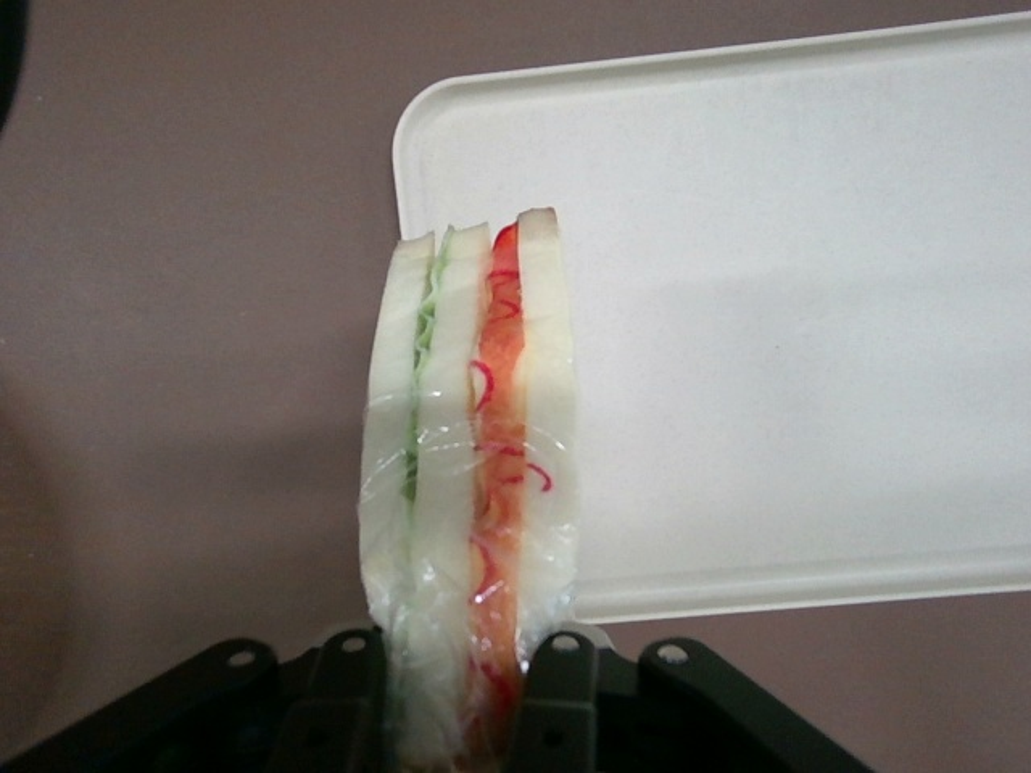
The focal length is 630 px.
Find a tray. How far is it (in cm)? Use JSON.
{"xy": [774, 322], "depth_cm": 30.3}
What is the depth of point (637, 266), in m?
0.30
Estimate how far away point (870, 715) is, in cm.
32.6
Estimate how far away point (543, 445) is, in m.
0.14
